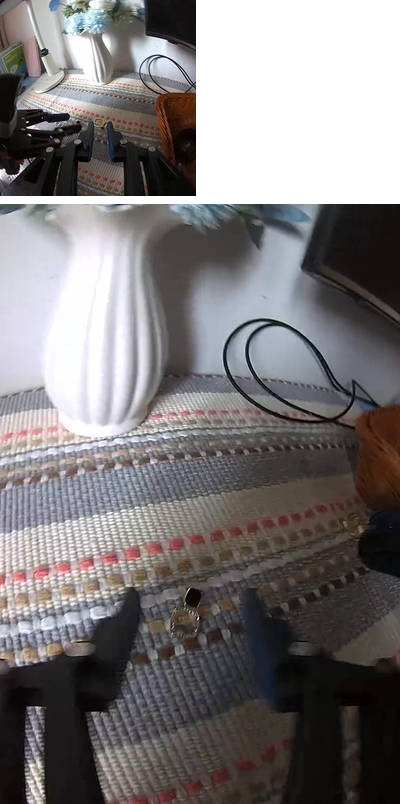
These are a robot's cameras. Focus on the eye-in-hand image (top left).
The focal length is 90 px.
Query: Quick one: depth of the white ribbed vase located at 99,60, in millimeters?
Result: 225
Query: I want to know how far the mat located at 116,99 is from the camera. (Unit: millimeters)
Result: 236
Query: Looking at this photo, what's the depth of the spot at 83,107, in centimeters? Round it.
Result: 24
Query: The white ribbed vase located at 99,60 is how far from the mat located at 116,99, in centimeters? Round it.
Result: 11
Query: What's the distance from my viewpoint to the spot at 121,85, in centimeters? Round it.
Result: 27
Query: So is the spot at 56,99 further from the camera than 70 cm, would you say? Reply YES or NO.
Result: NO
